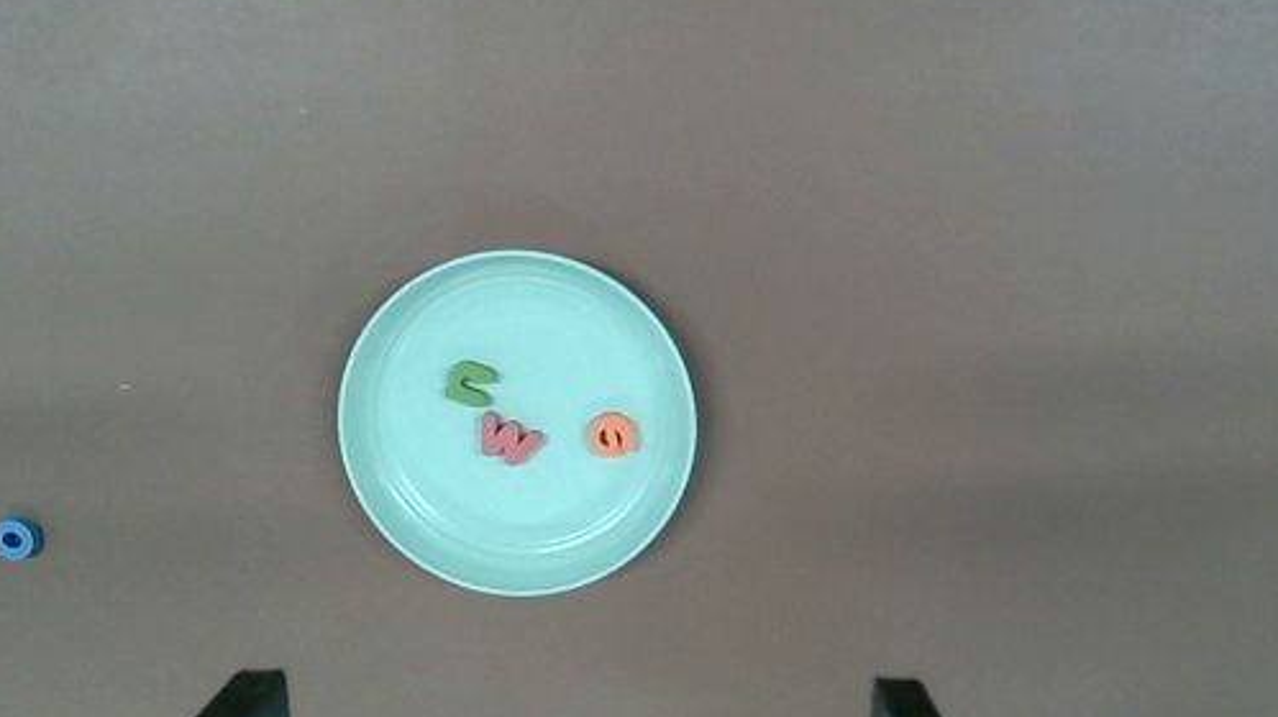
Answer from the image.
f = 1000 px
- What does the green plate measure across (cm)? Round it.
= 20
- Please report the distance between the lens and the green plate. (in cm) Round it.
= 58
